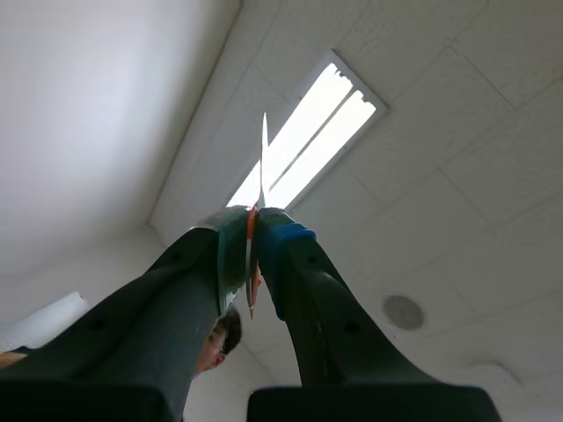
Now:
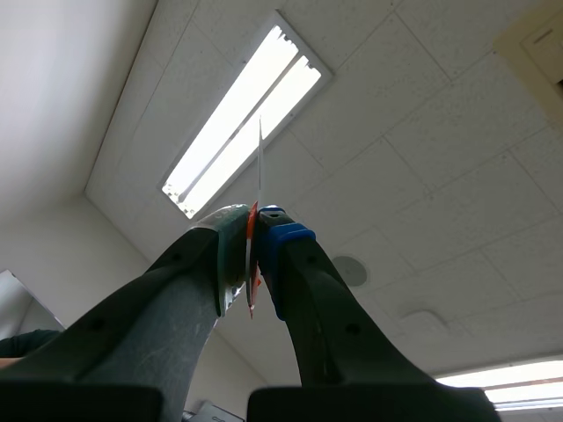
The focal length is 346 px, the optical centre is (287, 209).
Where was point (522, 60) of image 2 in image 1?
out of view
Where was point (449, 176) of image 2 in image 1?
[516, 211]
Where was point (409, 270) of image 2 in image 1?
[472, 314]
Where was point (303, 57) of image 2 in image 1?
[358, 92]
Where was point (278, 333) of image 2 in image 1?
hidden
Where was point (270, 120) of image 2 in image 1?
[324, 153]
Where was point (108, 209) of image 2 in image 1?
[169, 238]
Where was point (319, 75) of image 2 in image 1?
[374, 108]
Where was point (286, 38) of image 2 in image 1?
[341, 74]
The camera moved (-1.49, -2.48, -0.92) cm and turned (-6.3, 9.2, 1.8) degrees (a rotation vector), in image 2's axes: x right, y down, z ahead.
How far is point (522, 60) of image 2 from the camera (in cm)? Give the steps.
Match in image 1: out of view, so can't triangulate
Depth: about 95.0 cm
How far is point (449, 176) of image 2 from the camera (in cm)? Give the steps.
Match in image 1: (516, 211)
Lens distortion: small
Without the rotation = (516, 211) rotated by (6.3, -9.2, -1.8) degrees = (444, 168)
Disparity in y = 168 - 176 = -8 px, too small to triangulate
Depth: about 123.0 cm
